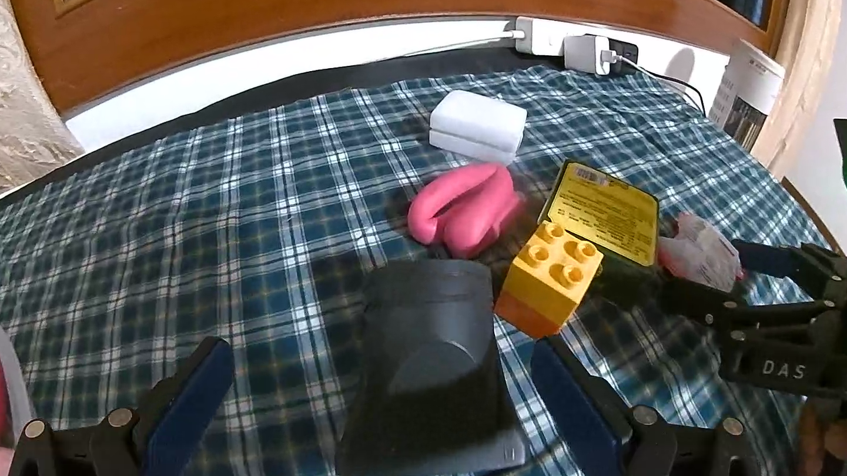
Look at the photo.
Which way, left or right, should the view swing so the shot moves off the pink clip at (465,208) and onto the yellow label at (596,205)?
Right
Which direction, left or right, would the pink clip at (465,208) need to go to end up on the other side of the yellow label at (596,205) as seen by the camera?
Right
